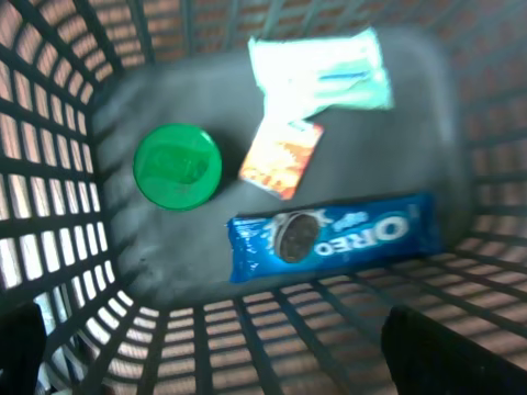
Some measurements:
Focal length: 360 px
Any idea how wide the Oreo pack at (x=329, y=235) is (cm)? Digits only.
6.6
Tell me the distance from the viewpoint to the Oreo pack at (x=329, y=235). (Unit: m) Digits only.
0.332
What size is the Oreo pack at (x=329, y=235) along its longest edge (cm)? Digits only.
19.7
